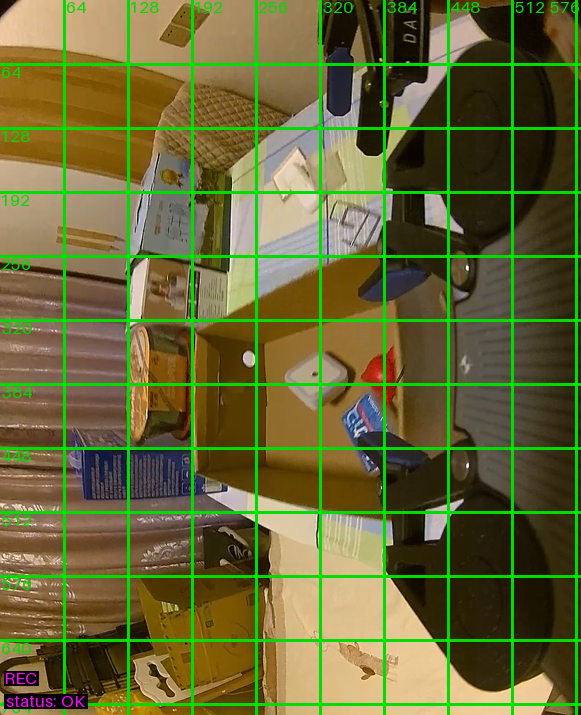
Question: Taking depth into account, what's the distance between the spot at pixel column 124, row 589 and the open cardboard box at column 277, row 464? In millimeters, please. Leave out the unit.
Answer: 1493

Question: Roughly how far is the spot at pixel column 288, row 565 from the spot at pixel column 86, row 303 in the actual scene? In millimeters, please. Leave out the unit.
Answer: 1409

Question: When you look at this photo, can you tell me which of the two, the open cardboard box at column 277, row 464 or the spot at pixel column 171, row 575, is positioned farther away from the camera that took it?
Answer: spot at pixel column 171, row 575

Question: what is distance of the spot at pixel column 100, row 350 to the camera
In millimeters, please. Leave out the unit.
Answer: 1368

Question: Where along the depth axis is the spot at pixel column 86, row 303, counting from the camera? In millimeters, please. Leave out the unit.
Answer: 1383

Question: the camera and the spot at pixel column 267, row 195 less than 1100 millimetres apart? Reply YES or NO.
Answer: YES

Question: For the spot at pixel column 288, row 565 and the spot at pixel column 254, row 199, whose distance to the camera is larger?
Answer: spot at pixel column 288, row 565

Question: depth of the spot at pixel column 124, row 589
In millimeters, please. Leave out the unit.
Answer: 1279

